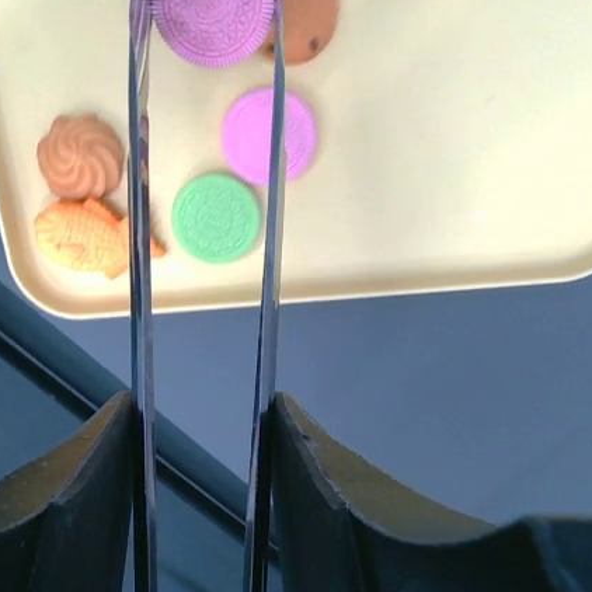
Q1. Would a straight-line move of 20 in from the gripper's fingertips be enough to reach the yellow tray at <490, 112>? (Y/N)
A1. Y.

Q2. To narrow the gripper's gap from the pink cookie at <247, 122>, is a move to the left or to the right needed?
A2. Right.

Q3. Determine whether the swirl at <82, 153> must be displaced right or left in the image frame to align with the gripper.
A3. Right.

